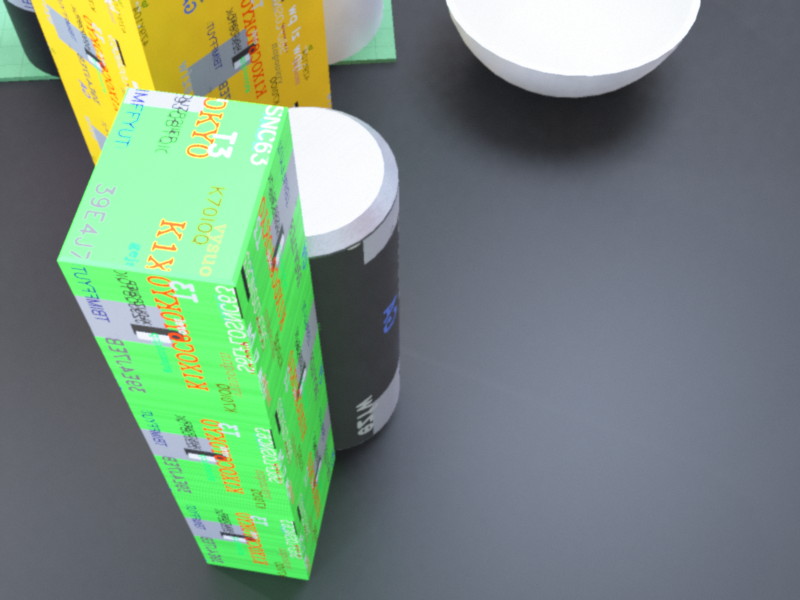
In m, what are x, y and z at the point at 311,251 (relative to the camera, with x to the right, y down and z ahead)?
(-0.023, -0.013, 0.278)

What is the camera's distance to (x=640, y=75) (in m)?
0.45

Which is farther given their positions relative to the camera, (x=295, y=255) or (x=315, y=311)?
(x=315, y=311)

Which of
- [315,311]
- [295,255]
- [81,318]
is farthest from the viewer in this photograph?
[81,318]

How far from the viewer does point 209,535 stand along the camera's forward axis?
1.114ft

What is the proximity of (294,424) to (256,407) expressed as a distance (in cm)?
4.3

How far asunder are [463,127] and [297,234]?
0.754ft

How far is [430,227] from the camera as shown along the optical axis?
17.47 inches

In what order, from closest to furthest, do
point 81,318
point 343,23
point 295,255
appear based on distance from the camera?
point 295,255 → point 81,318 → point 343,23

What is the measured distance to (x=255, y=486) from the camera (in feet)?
0.97

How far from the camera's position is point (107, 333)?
23.0cm

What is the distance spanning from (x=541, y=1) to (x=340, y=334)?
0.26 m

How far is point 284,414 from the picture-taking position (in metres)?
0.27

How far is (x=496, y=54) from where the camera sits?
0.44 m

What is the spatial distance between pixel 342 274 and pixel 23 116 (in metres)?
0.25

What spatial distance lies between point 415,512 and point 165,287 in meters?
0.19

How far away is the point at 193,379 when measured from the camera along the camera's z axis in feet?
0.80

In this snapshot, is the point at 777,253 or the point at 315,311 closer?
the point at 315,311

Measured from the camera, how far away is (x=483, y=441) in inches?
15.43

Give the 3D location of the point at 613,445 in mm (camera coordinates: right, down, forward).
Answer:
(79, 54, 391)

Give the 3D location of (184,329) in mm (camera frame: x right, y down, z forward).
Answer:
(-45, 6, 222)

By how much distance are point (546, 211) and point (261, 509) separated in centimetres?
19.9
